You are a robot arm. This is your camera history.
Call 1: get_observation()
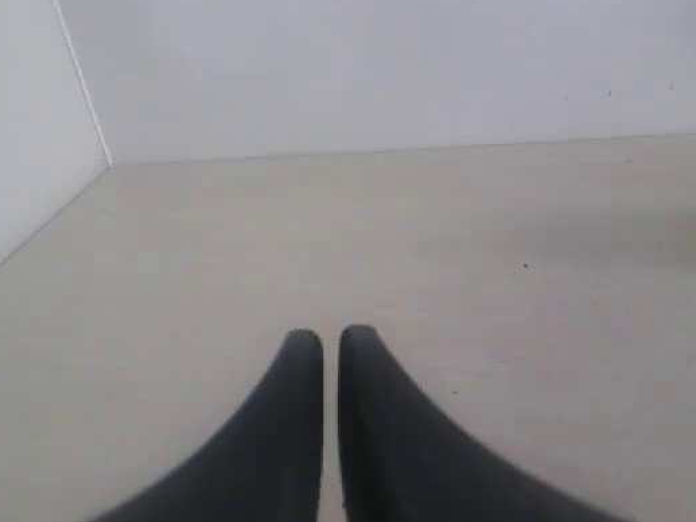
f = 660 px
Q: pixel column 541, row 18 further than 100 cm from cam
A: no
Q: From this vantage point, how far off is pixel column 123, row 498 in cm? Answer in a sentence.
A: Relative to the camera, pixel column 123, row 498 sits at a depth of 35 cm.
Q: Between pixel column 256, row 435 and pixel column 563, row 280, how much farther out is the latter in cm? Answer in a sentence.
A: Depth-wise, pixel column 563, row 280 exceeds pixel column 256, row 435 by 40 cm.
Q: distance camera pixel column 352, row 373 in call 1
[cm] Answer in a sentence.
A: Pixel column 352, row 373 in call 1 appears at a camera distance of 10 cm.
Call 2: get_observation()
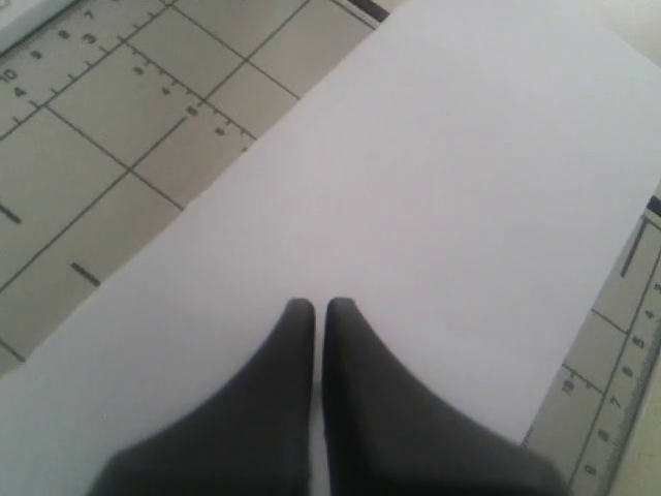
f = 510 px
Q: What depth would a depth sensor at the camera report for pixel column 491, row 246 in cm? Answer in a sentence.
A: Measured from the camera, pixel column 491, row 246 is 15 cm away.
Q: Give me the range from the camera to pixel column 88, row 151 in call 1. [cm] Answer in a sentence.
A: The distance between the lens and pixel column 88, row 151 in call 1 is 74 cm.
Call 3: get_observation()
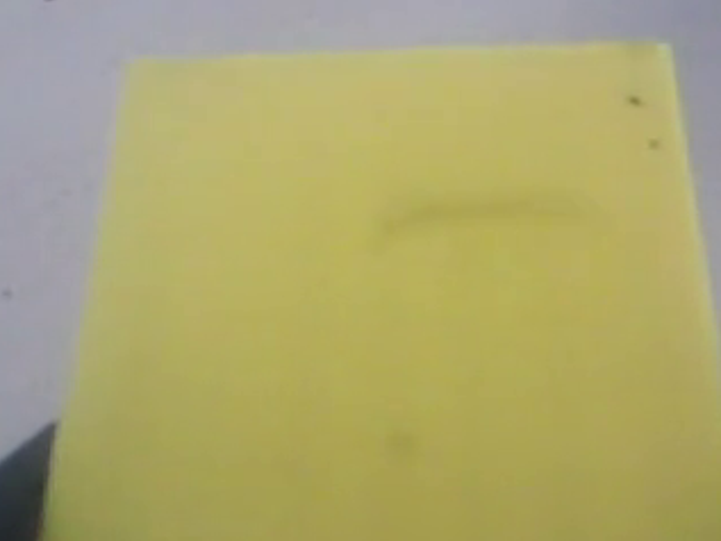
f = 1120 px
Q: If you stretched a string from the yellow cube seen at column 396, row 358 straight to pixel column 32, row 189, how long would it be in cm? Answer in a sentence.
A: The estimated distance from pixel column 32, row 189 to the yellow cube seen at column 396, row 358 is 12 cm.
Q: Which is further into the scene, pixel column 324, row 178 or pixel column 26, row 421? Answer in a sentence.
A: Of the two, pixel column 324, row 178 and pixel column 26, row 421, the farther is pixel column 26, row 421.
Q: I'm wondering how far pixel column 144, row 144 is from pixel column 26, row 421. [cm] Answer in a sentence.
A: In the real scene, pixel column 26, row 421 and pixel column 144, row 144 are separated by 8 cm, point to point.
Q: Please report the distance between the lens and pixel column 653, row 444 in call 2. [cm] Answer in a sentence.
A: Looking through the camera, pixel column 653, row 444 in call 2 is about 14 cm away.
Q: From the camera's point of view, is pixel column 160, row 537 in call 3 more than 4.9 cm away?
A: yes
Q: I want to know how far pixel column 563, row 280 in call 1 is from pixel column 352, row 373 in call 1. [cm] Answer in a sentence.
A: The real-world distance between pixel column 563, row 280 in call 1 and pixel column 352, row 373 in call 1 is approximately 41 cm.
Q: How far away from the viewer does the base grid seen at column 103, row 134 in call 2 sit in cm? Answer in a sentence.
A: The distance between the lens and the base grid seen at column 103, row 134 in call 2 is 14 cm.
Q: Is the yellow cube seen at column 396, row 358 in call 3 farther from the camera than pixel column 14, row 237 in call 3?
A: no
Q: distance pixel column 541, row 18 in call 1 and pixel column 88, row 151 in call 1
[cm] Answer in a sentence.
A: A string stretched from pixel column 541, row 18 in call 1 to pixel column 88, row 151 in call 1 would measure 50 cm.
